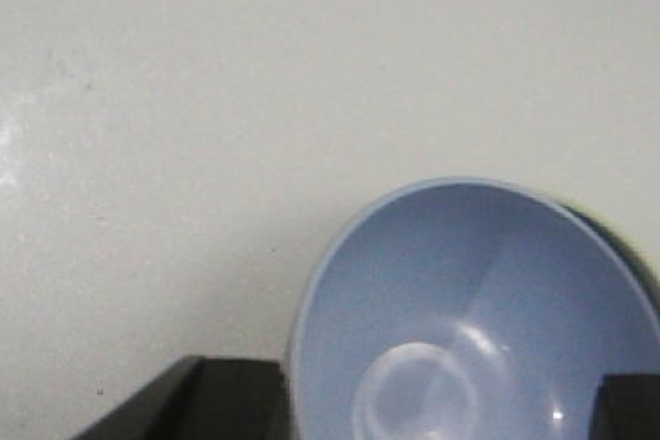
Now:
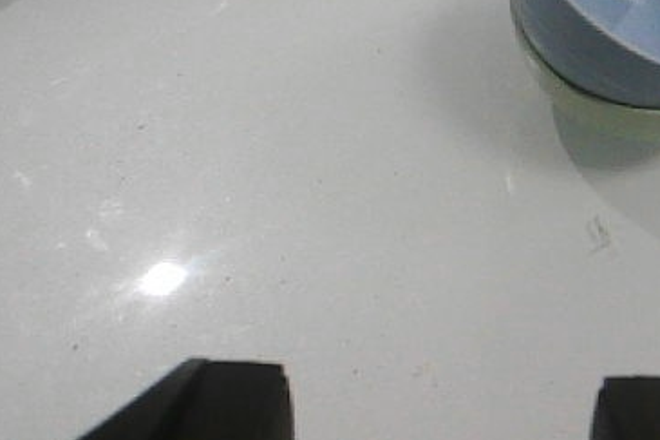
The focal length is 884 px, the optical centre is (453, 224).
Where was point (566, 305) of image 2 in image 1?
out of view
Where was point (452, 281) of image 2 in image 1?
out of view
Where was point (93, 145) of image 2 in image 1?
out of view
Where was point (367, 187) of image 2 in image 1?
out of view
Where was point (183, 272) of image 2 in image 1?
out of view
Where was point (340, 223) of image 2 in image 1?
out of view
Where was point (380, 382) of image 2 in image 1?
out of view
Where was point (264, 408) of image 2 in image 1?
on the gripper
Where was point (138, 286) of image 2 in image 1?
out of view
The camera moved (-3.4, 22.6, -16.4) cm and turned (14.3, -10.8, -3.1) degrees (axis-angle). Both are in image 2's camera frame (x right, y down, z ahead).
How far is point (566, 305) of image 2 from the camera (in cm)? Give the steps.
Same point in image 1: out of view, so can't triangulate
Depth: about 40.1 cm
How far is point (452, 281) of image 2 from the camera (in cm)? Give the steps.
Same point in image 1: out of view, so can't triangulate
Depth: about 40.8 cm
